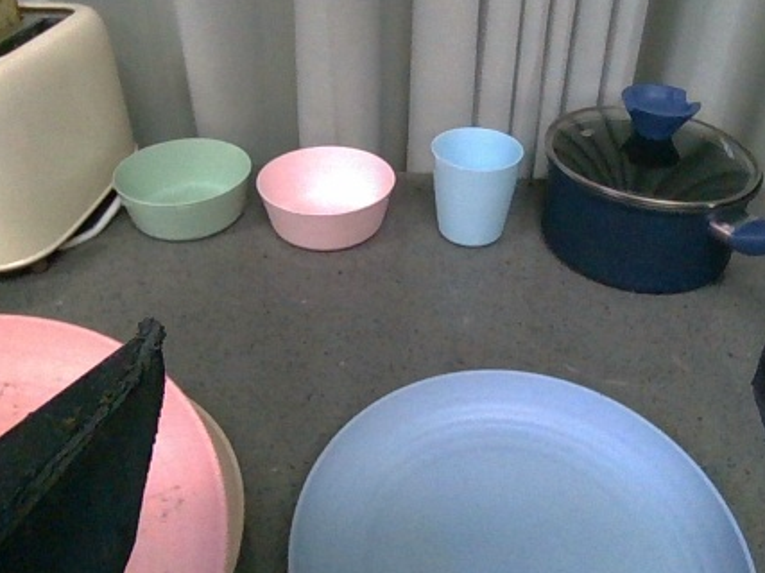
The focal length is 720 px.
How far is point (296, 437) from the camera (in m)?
0.429
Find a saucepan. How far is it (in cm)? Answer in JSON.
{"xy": [653, 187], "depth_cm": 52.1}
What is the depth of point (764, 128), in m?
0.698
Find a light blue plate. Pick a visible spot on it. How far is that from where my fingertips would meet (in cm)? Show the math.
Where the fingertips would meet: pixel (452, 355), depth ≈ 10.0 cm
Light blue plate: pixel (481, 491), depth ≈ 39.1 cm
Forward = object depth - fingertip depth = 39.1 - 10.0 = 29.1 cm
Right of the fingertips ≈ 3.8 cm
Down from the fingertips ≈ 14.1 cm
Total distance = √(forward² + right² + down²) = √(29.1² + 3.8² + 14.1²) = 32.6 cm
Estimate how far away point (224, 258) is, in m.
0.581
